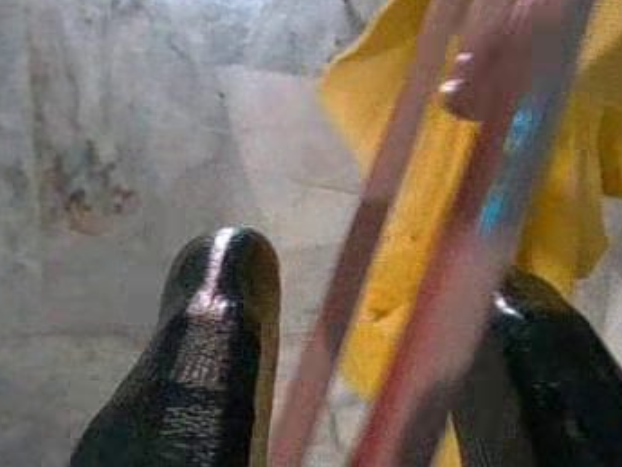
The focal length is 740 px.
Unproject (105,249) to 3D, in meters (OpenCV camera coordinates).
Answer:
(-0.287, 0.023, 1.003)

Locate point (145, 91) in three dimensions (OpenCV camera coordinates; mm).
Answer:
(-275, -234, 1191)

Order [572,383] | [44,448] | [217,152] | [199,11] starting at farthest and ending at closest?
[199,11], [217,152], [44,448], [572,383]

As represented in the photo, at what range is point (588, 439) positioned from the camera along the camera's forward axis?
6.2 centimetres

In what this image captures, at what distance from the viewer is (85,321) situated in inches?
36.94

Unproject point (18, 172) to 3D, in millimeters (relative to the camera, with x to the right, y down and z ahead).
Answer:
(-451, -94, 1111)

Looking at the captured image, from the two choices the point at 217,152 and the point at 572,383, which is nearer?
the point at 572,383

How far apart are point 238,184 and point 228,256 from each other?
96.8cm

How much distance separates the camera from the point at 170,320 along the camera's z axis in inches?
3.04

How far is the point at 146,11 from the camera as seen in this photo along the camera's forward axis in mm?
1320

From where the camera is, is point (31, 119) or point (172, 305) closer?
point (172, 305)

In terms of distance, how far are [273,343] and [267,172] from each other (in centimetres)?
98.7

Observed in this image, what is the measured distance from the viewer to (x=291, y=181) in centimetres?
104.5

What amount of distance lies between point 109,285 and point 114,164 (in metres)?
0.22

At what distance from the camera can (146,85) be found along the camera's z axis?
1.20m

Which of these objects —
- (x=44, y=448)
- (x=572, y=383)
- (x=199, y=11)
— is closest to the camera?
(x=572, y=383)

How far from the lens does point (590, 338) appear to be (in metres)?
0.07

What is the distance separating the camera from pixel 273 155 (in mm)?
1077

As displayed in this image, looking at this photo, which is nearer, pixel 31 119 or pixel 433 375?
pixel 433 375

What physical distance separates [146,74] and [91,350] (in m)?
0.51

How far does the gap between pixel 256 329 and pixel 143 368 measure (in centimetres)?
1.2

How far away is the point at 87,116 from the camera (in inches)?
46.06

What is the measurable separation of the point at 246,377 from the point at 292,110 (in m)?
1.08
